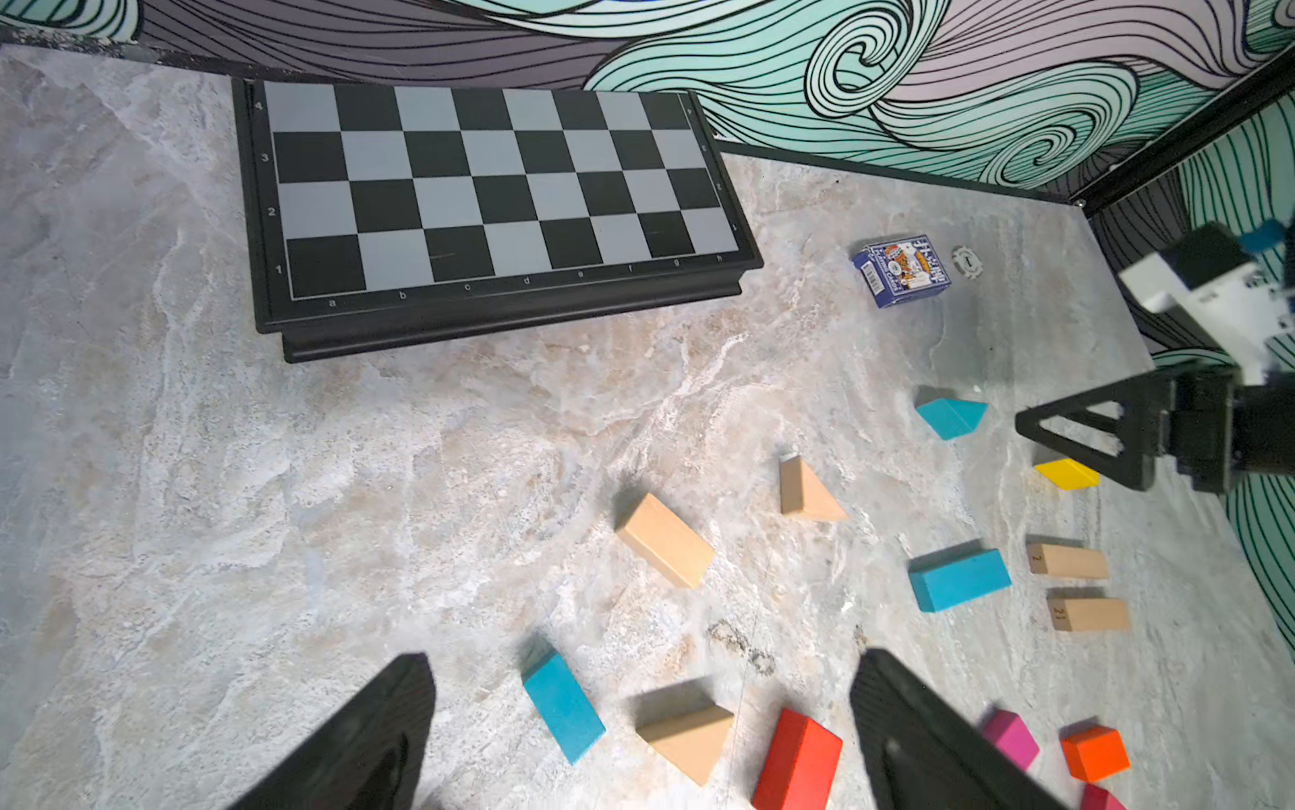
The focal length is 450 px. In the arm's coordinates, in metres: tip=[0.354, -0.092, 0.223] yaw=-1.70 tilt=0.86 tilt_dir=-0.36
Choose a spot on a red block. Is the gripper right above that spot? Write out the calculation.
Red block: at (798, 774)
Where the gripper would land: (552, 621)
Error right in the image ~ 0.151 m
Error up in the image ~ -0.081 m
Image right, in the arm's axes = (cos(yaw), sin(yaw)) = (cos(-1.70), sin(-1.70)) = (-0.129, -0.992)
Image up, in the arm's axes = (-sin(yaw), cos(yaw)) = (0.992, -0.129)
Move = error right * image right + error up * image up = 0.151 * (-0.129, -0.992) + (-0.081) * (0.992, -0.129) = (-0.100, -0.139) m
Goal = tip + move = (0.354, -0.092) + (-0.100, -0.139) = (0.254, -0.231) m
Distance to move = sqrt((-0.100)**2 + (-0.139)**2) = 0.171 m
Lined up (within 0.02 m)? 0.171 >= 0.02, so no
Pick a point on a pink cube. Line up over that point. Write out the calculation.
Pink cube: at (1009, 735)
Where the gripper would land: (552, 621)
Error right in the image ~ 0.340 m
Error up in the image ~ -0.077 m
Image right, in the arm's axes = (cos(yaw), sin(yaw)) = (cos(-1.70), sin(-1.70)) = (-0.129, -0.992)
Image up, in the arm's axes = (-sin(yaw), cos(yaw)) = (0.992, -0.129)
Move = error right * image right + error up * image up = 0.340 * (-0.129, -0.992) + (-0.077) * (0.992, -0.129) = (-0.120, -0.327) m
Goal = tip + move = (0.354, -0.092) + (-0.120, -0.327) = (0.234, -0.419) m
Distance to move = sqrt((-0.120)**2 + (-0.327)**2) = 0.348 m
Already lined up (within 0.02 m)? 0.348 >= 0.02, so no
